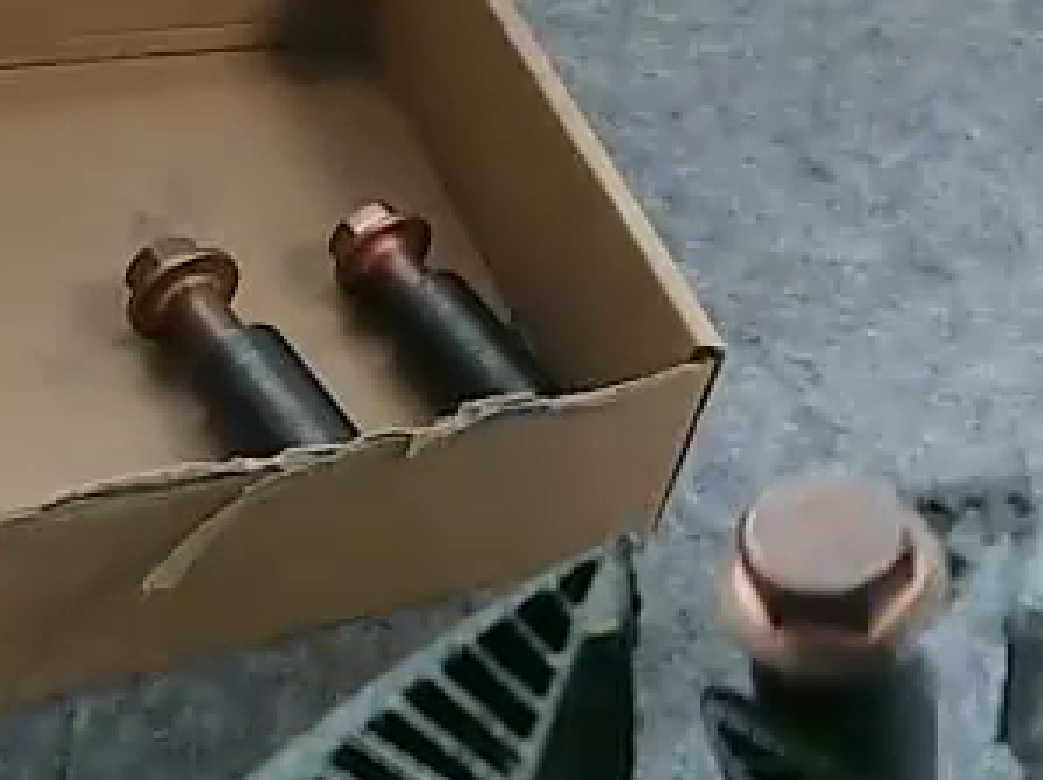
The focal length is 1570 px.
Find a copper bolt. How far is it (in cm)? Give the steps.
Location: (834, 578)
Opposite edges: (722, 575), (943, 575)
Size in pixels = 943 - 722 = 221 px
Physical size ~ 2.0 cm
Distance from the camera = focal length * physical size / size in pixels = 1570 * 2.0 / 221 = 14.2 cm
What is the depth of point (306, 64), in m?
0.36
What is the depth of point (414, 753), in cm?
10.5
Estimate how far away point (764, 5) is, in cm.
43.1
